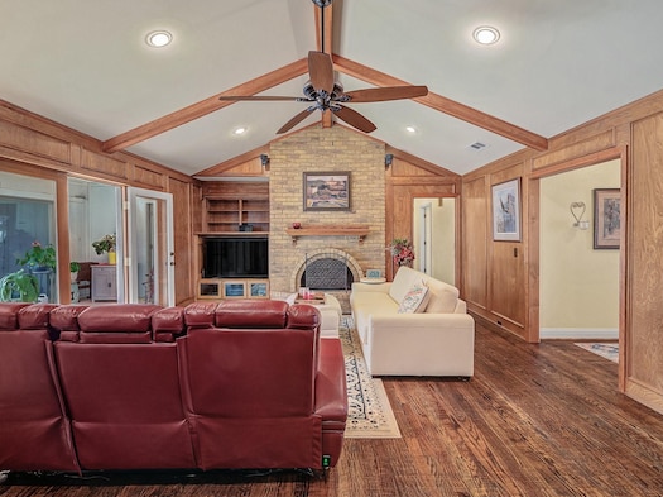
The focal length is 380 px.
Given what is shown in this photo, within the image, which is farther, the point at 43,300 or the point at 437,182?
the point at 437,182

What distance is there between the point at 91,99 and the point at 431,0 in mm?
2905

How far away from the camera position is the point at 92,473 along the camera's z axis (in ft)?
6.96

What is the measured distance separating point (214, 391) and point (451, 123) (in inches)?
163

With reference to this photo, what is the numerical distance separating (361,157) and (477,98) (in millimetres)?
2904

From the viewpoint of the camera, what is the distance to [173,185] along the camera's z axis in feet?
20.0

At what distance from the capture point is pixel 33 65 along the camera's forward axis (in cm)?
258

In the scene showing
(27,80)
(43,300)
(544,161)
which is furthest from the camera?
(544,161)

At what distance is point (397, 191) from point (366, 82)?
2560 millimetres

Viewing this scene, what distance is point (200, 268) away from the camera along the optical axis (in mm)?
7010

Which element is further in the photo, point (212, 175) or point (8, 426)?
point (212, 175)

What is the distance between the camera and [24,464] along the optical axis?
6.44ft

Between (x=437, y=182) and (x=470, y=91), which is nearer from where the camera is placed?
(x=470, y=91)

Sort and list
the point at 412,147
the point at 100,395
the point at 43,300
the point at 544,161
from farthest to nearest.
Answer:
the point at 412,147 > the point at 544,161 > the point at 43,300 > the point at 100,395

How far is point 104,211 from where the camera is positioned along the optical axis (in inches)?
270

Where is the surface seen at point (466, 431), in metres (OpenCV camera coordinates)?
(0.89, 1.21, 2.61)

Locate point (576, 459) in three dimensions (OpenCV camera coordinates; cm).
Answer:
(142, 122, 231)

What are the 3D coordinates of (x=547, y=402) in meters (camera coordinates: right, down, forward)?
(1.67, 1.19, 3.06)

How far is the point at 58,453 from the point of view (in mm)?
1948

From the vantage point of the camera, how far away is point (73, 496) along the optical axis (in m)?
1.97

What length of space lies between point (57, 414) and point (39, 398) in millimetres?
116

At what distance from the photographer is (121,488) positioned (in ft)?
6.67

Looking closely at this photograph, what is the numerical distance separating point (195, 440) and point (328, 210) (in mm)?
4955
